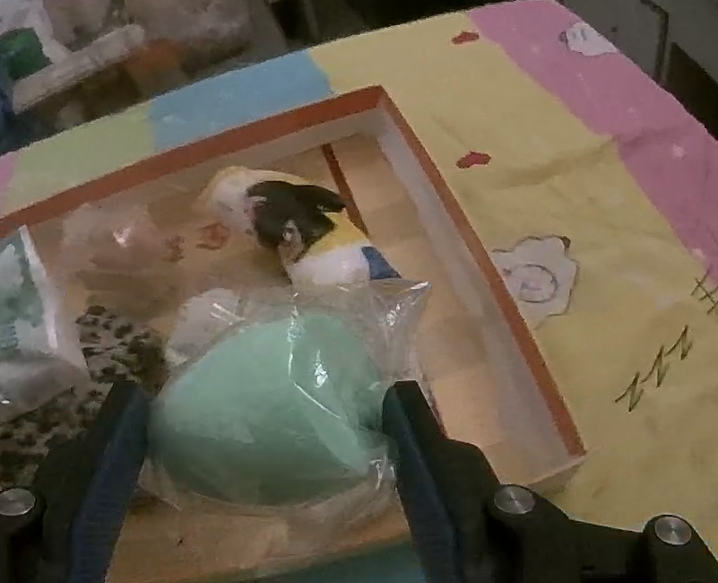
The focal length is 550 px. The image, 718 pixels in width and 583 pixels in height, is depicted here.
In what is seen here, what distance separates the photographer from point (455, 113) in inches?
12.80

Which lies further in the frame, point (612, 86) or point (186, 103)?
point (186, 103)

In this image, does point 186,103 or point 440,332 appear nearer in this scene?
point 440,332

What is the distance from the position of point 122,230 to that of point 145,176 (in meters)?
0.064

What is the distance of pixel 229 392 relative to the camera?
108mm

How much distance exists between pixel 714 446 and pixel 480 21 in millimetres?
343

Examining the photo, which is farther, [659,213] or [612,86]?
[612,86]

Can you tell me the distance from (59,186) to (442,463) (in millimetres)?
359

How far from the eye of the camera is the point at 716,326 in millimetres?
216

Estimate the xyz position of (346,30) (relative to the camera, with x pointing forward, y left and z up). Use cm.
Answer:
(187.5, 2.3, 95.0)

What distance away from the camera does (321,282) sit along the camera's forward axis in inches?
8.56

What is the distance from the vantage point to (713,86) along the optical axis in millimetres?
705

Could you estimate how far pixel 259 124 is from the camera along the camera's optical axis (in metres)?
0.293

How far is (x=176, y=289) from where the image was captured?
0.270 metres

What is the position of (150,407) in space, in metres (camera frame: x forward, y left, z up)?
(0.113, 0.045, -0.026)

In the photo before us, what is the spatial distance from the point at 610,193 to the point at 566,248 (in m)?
0.048

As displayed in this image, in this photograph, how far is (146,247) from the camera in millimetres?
247

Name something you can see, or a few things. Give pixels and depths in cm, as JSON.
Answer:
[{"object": "box", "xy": [471, 256], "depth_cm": 23.6}, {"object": "patchwork cartoon tablecloth", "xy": [686, 265], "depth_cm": 23.7}, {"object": "black-and-yellow plush", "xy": [300, 220], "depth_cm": 23.3}]
